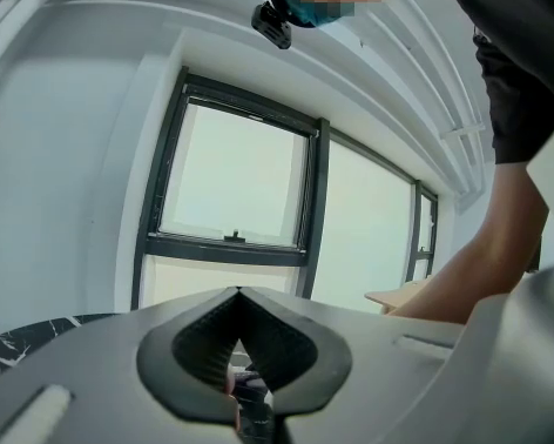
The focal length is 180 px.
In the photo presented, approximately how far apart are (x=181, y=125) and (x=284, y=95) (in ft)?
2.03

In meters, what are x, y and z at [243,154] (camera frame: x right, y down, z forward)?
(-0.180, -0.380, 0.933)

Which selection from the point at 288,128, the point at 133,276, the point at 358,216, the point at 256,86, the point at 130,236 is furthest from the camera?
the point at 358,216

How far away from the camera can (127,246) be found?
1.548ft

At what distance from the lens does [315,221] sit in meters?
1.07

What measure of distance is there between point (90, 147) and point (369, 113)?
1.39m

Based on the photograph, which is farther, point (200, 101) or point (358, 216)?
point (358, 216)

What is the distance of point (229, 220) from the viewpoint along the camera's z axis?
3.057 ft

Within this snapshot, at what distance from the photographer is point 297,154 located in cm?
111.5

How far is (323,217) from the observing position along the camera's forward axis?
110.6 centimetres

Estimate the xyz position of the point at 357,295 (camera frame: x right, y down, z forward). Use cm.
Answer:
(70.5, 63.3, 149.0)

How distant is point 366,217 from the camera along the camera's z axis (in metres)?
1.47

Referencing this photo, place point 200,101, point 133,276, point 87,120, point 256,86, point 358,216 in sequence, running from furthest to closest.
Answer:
point 358,216, point 256,86, point 200,101, point 133,276, point 87,120

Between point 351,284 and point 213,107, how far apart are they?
1.60 meters

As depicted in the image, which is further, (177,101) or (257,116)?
(257,116)

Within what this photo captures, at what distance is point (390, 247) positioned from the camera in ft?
5.63

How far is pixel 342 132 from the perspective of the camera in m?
1.25

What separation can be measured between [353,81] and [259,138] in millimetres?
711

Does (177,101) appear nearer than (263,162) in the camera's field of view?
Yes

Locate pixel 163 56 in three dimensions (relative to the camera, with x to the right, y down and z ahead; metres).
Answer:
(-0.371, -0.584, 0.380)

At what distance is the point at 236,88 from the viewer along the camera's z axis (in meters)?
0.82

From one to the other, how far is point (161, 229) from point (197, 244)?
0.20 m

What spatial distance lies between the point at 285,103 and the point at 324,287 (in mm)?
1255
